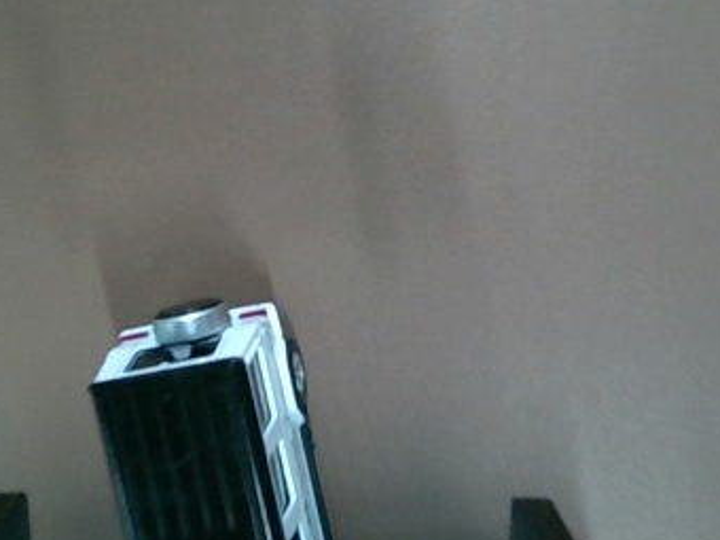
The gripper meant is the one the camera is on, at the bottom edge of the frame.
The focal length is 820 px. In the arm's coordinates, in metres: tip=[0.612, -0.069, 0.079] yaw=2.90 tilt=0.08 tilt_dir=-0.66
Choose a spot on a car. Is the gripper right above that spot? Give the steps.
Car: pixel (202, 388)
Spot straight below the gripper: (304, 421)
Gap right in the image ≈ -0.021 m
Gap up in the image ≈ 0.018 m
Image right, in the arm's axes = (cos(yaw), sin(yaw)) = (cos(2.90), sin(2.90)) = (-0.971, 0.239)
Image up, in the arm's axes = (-sin(yaw), cos(yaw)) = (-0.239, -0.971)
Move = gap right × image right + gap up × image up = -0.021 × (-0.971, 0.239) + 0.018 × (-0.239, -0.971) = (0.016, -0.022) m
Goal = tip + move = (0.612, -0.069) + (0.016, -0.022) = (0.628, -0.091) m
Distance to move = √(0.016² + (-0.022)²) = 0.027 m
Lined up (within 0.02 m)? 0.027 ≥ 0.02, so no
